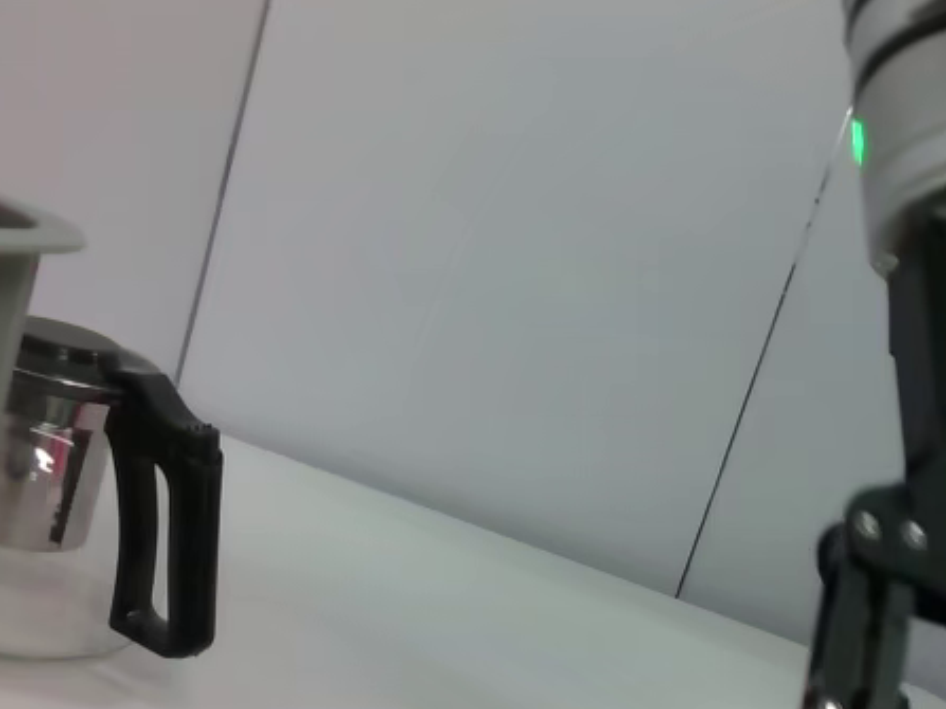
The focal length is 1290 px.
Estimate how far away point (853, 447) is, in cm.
84.6
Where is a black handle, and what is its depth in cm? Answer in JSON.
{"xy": [153, 434], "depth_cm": 47.8}
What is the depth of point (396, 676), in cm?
59.4
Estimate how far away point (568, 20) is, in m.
0.82
